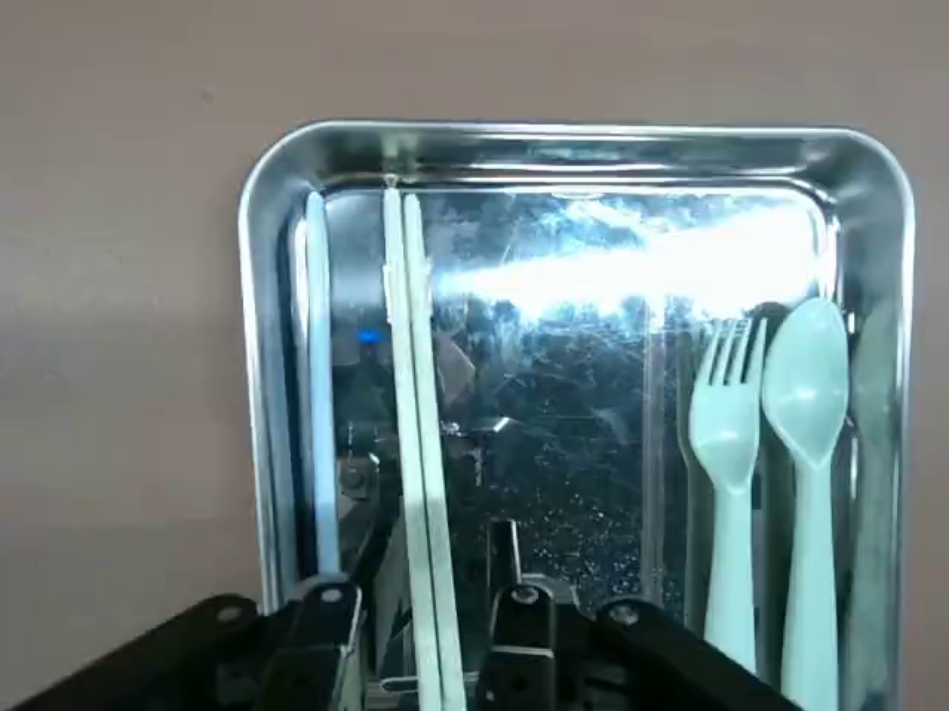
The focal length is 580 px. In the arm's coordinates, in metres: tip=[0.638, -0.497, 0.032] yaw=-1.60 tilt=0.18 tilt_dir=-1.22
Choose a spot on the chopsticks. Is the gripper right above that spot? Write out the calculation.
Chopsticks: pixel (417, 385)
Where the gripper would land: (440, 527)
Offset right in the image: about -0.005 m
Offset up in the image: about 0.043 m
Image right, in the arm's axes = (cos(yaw), sin(yaw)) = (cos(-1.60), sin(-1.60)) = (-0.029, -1.000)
Image up, in the arm's axes = (-sin(yaw), cos(yaw)) = (1.000, -0.029)
Move = offset right * image right + offset up * image up = -0.005 * (-0.029, -1.000) + 0.043 * (1.000, -0.029) = (0.043, 0.004) m
Target = tip + move = (0.638, -0.497) + (0.043, 0.004) = (0.681, -0.493) m
Distance to move = sqrt(0.043^2 + 0.004^2) = 0.043 m
Lined up (within 0.02 m)? 0.043 >= 0.02, so no
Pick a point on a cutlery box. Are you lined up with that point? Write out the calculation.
Cutlery box: pixel (577, 156)
Where the gripper would land: (440, 527)
Offset right in the image: about 0.045 m
Offset up in the image: about 0.113 m
Image right, in the arm's axes = (cos(yaw), sin(yaw)) = (cos(-1.60), sin(-1.60)) = (-0.029, -1.000)
Image up, in the arm's axes = (-sin(yaw), cos(yaw)) = (1.000, -0.029)
Move = offset right * image right + offset up * image up = 0.045 * (-0.029, -1.000) + 0.113 * (1.000, -0.029) = (0.112, -0.048) m
Target = tip + move = (0.638, -0.497) + (0.112, -0.048) = (0.750, -0.545) m
Distance to move = sqrt(0.112^2 + (-0.048)^2) = 0.122 m
Lined up (within 0.02 m)? 0.122 >= 0.02, so no
